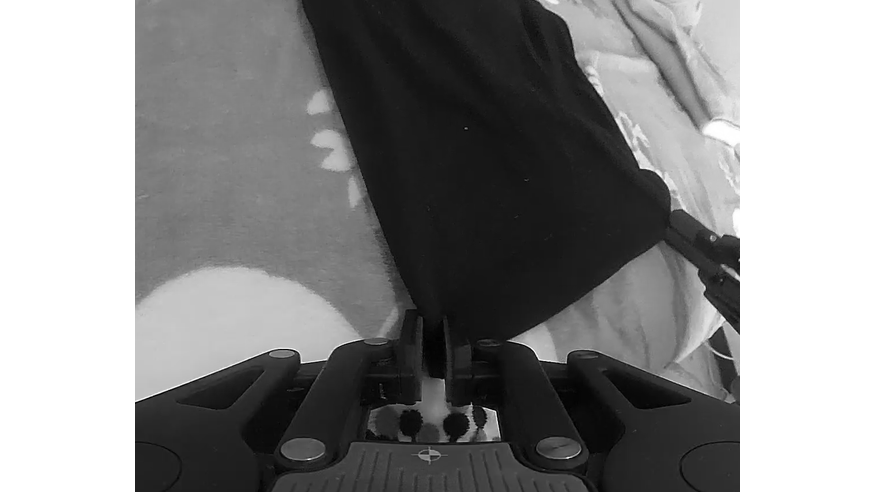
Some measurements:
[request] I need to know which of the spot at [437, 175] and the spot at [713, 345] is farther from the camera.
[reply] The spot at [713, 345].
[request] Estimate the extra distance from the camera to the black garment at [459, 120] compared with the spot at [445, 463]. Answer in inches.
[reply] 5.5 inches.
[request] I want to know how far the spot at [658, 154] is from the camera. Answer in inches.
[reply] 14.7 inches.
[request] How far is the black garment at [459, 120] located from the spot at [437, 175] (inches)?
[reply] 1.4 inches.
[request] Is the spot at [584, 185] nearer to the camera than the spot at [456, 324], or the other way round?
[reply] The spot at [456, 324].
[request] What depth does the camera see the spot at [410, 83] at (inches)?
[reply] 7.6 inches.
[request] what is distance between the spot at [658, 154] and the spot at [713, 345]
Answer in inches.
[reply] 52.4 inches.
